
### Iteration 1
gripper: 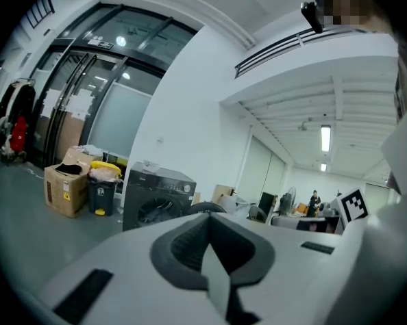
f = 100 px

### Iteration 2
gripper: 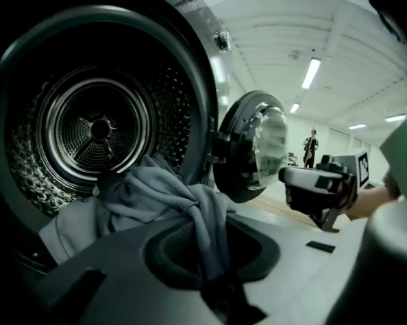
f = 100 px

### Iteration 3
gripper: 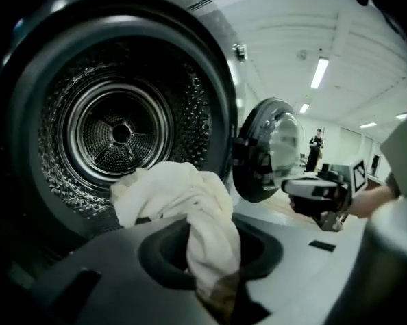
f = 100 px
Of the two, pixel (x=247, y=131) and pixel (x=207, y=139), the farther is pixel (x=207, y=139).
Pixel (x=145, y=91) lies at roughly 43 cm from the camera.
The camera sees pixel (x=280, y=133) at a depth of 30 cm.
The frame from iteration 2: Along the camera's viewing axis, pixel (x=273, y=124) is 31 cm out.
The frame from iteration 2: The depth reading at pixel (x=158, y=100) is 46 cm.
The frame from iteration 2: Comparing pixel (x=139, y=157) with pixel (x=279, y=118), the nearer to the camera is pixel (x=279, y=118).
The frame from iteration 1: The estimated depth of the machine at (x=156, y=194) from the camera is 78 cm.
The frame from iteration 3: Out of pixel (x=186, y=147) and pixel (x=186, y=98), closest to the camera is pixel (x=186, y=98).
